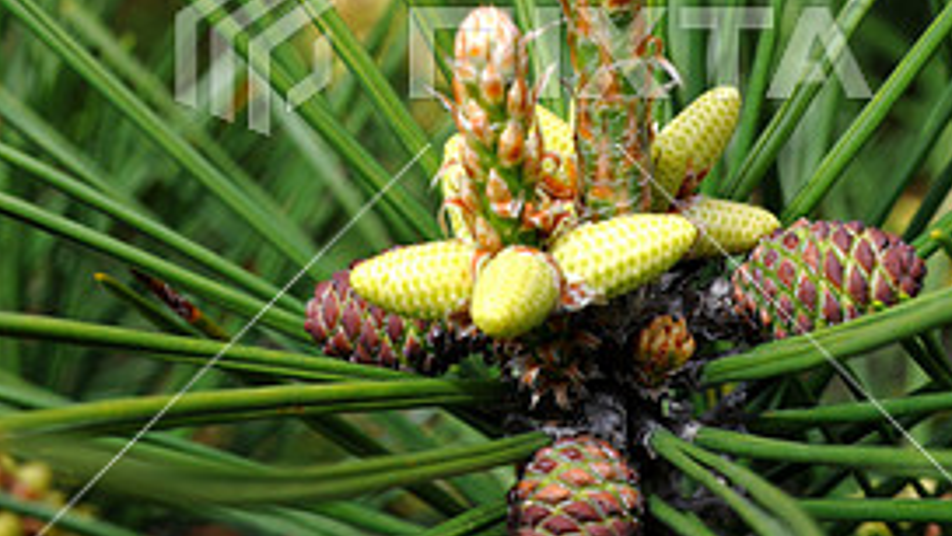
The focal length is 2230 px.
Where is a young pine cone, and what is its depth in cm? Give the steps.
Pixel: (824, 275)
Endpoints: (736, 292), (922, 260)
Span in pixels = sqrt((922 - 736)^2 + (292 - 260)^2) = 189 px
Physical span: about 2.1 cm
Depth = focal length * physical span / span in pixels = 2230 * 2.1 / 189 = 24.8 cm
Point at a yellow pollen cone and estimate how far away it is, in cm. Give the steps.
Pixel: (621, 253)
Endpoints: (561, 271), (694, 229)
Span in pixels = sqrt((694 - 561)^2 + (271 - 229)^2) = 139 px
Physical span: about 1.5 cm
Depth = focal length * physical span / span in pixels = 2230 * 1.5 / 139 = 24.1 cm
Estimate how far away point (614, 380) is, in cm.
26.2
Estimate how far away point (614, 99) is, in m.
0.243
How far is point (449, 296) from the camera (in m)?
0.245
